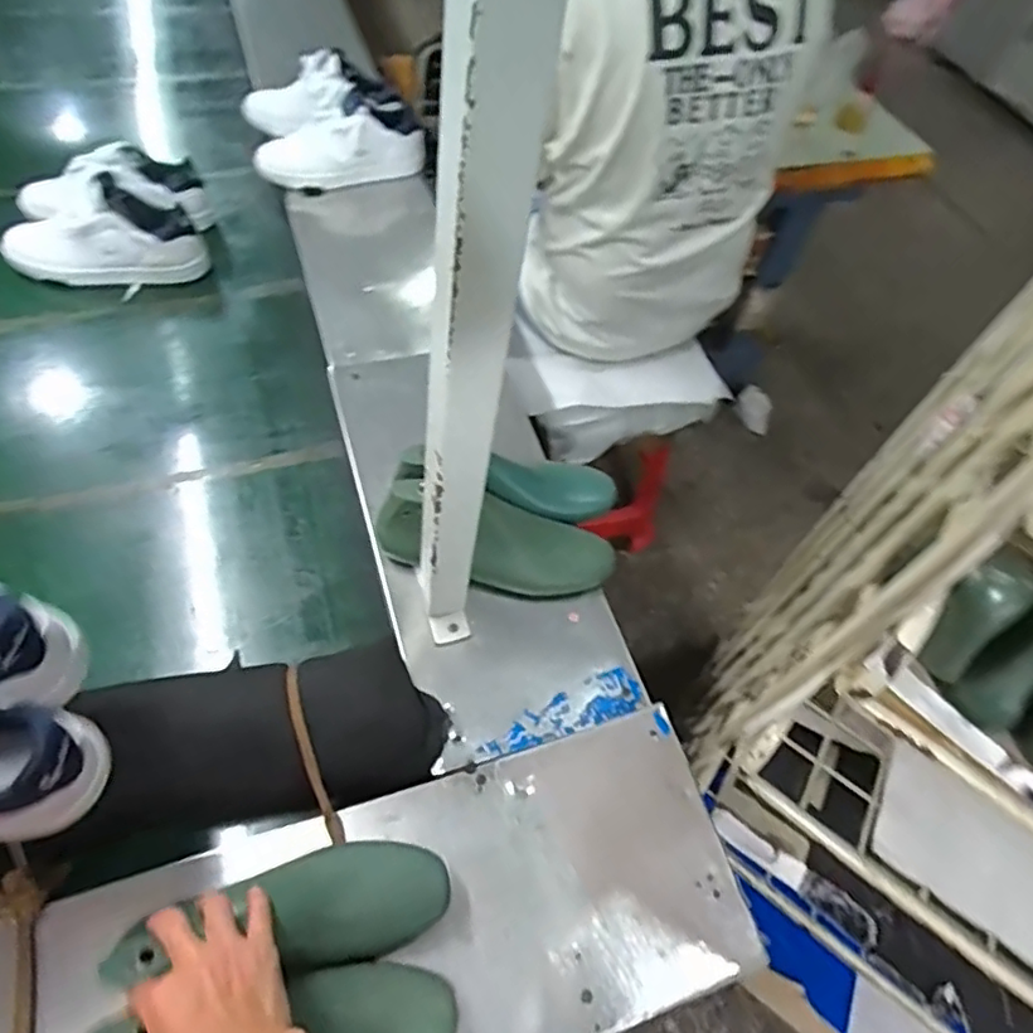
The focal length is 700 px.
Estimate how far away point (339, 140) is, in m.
1.10
